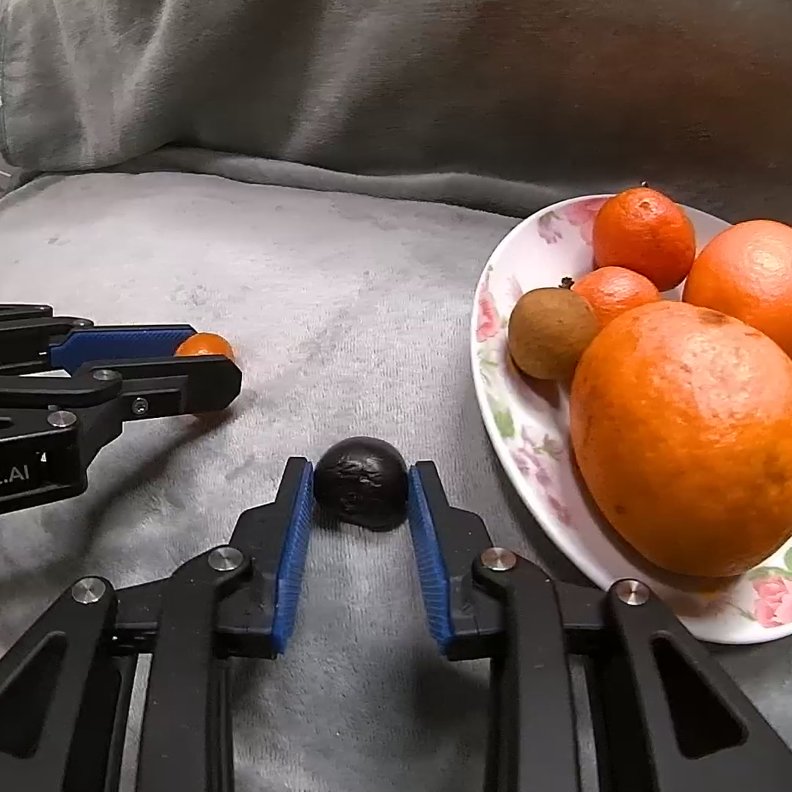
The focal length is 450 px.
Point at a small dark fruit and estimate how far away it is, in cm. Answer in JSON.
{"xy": [361, 477], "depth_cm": 11.6}
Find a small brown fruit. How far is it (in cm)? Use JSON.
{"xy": [554, 324], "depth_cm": 11.1}
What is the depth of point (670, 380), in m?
0.069
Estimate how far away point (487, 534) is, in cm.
8.8
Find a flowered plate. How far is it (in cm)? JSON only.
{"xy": [537, 245], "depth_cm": 15.2}
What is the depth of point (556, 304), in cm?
11.2
